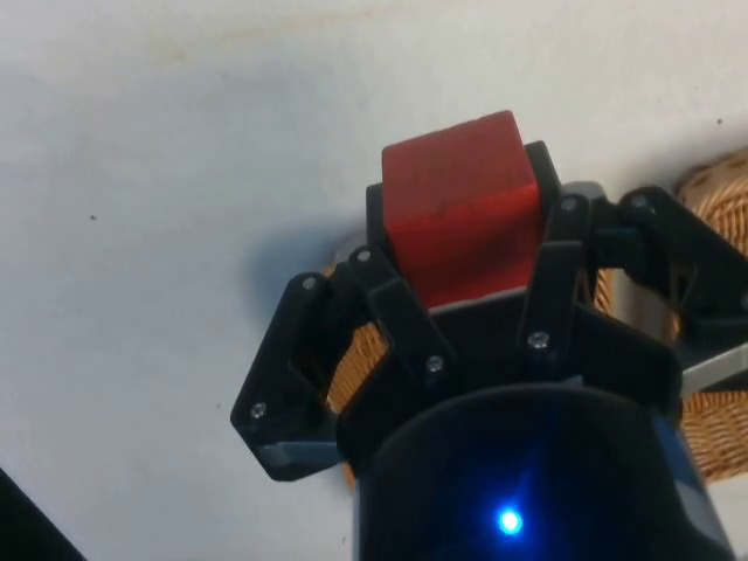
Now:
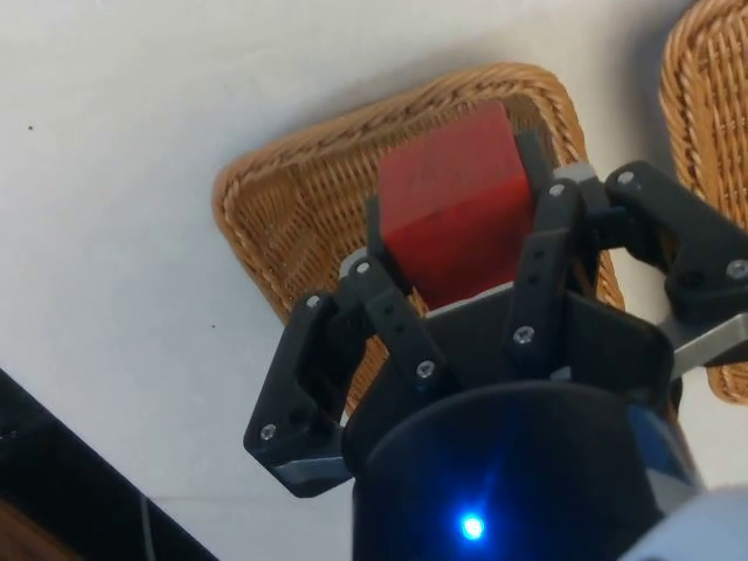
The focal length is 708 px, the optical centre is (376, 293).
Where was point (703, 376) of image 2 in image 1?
hidden
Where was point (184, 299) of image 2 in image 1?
[197, 380]
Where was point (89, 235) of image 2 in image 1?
[120, 318]
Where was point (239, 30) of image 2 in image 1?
[322, 154]
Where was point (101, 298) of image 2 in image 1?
[111, 377]
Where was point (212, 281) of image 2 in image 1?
[231, 364]
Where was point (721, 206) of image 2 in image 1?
hidden
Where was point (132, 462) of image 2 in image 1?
[92, 536]
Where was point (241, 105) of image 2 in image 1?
[306, 215]
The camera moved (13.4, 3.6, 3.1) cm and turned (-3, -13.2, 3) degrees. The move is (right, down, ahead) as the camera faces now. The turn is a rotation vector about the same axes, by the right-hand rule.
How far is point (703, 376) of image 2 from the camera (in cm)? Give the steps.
Match in image 1: hidden, so can't triangulate
Depth ≈ 55.8 cm
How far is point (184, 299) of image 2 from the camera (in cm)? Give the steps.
Match in image 1: (197, 380)
Lens distortion: small
Without the rotation = (197, 380) rotated by (3, 13.2, -3) degrees = (368, 345)
Parallax in x = 368 - 184 = 184 px
Pixels from centre = 368 - 376 = -8 px
Depth = (focal length × move right - pixels from centre × move ahead) / parallax = (708 × 13.4 - (-8) × 3.1) / 184 = (9487.2 - (-24.8)) / 184 = 9512 / 184 = 51.7 cm
